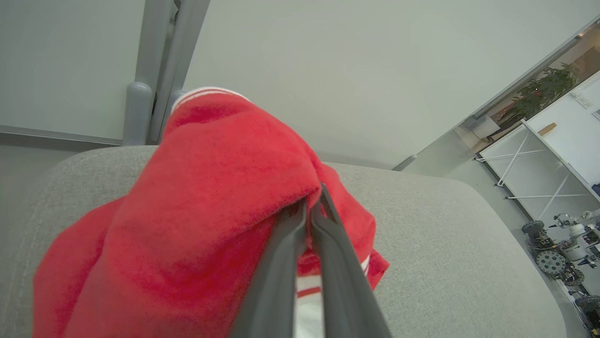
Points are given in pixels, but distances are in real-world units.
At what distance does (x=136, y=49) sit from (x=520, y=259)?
3.358 ft

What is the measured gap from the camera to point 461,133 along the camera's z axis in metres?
3.717

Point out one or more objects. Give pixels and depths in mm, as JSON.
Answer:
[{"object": "seat", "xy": [445, 225], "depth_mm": 457}]

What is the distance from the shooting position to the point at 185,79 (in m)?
0.437

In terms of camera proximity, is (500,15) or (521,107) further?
(521,107)

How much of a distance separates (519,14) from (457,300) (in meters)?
0.699

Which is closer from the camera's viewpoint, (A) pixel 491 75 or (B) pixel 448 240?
(B) pixel 448 240

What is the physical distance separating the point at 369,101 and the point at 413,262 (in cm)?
46.5

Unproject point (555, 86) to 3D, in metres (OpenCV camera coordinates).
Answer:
(3.595, -1.140, 3.045)

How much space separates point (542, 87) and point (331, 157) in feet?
14.111

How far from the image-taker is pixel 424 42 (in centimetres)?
53.8

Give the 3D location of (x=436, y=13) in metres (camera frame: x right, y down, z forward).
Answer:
(0.295, -0.333, 0.484)

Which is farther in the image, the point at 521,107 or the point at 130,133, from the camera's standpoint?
the point at 521,107

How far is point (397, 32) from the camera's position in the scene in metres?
0.494

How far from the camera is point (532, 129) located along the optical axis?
2.662m

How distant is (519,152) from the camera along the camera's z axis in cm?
285.8

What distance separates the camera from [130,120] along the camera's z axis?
1.494 feet

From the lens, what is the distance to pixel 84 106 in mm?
412
